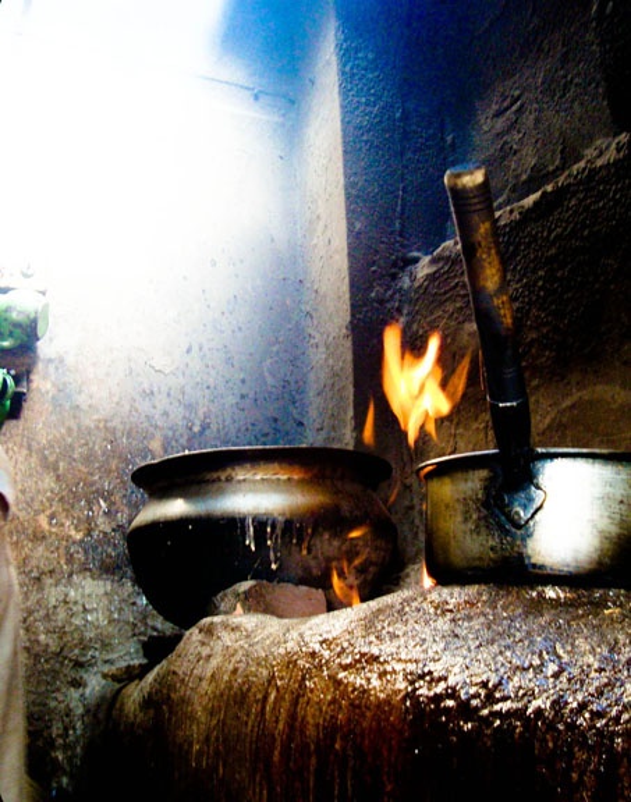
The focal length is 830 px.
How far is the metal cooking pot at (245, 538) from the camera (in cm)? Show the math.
Edge pixels: (128, 555), (389, 511)
Physical size ≈ 22.8 cm
Size in the image = √((389 - 128)² + (555 - 511)²) = 265 px
Distance from the camera = focal length × physical size / size in the image = 830 × 22.8 / 265 = 71.4 cm
